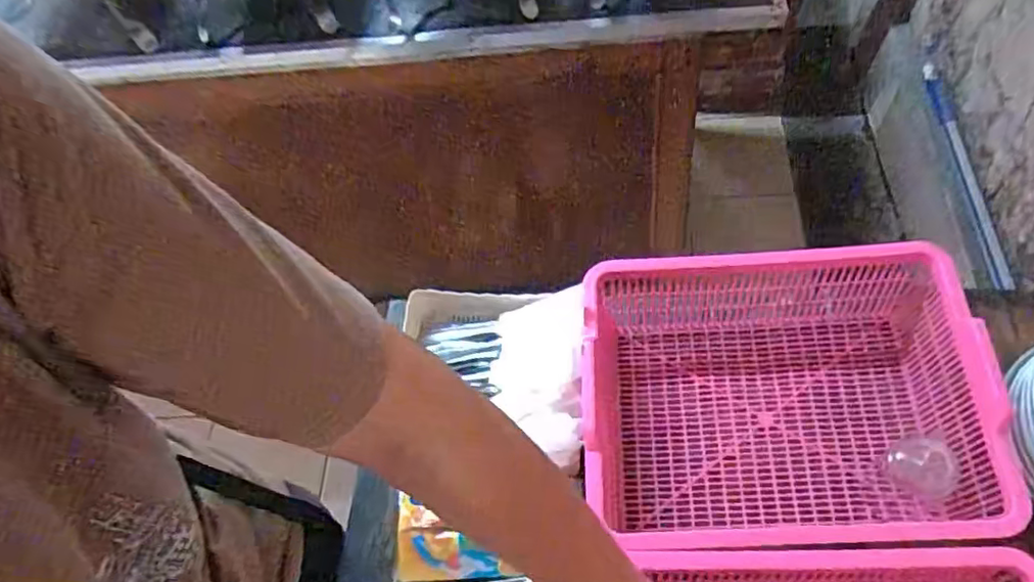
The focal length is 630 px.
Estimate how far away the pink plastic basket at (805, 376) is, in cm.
65.4
